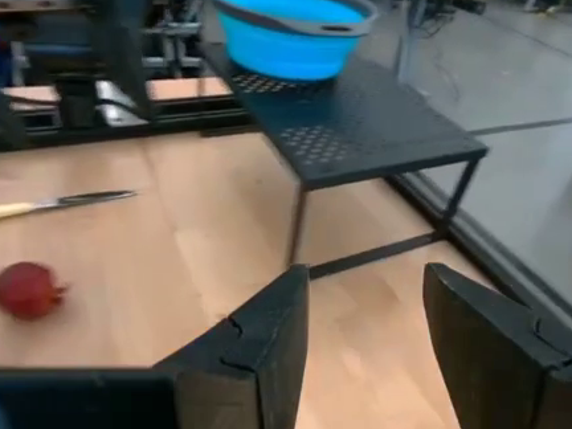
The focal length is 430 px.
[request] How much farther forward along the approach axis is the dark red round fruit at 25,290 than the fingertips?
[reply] 0.200 m
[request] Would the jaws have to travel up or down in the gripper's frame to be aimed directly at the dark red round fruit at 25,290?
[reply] down
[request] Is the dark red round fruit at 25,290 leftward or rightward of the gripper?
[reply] left
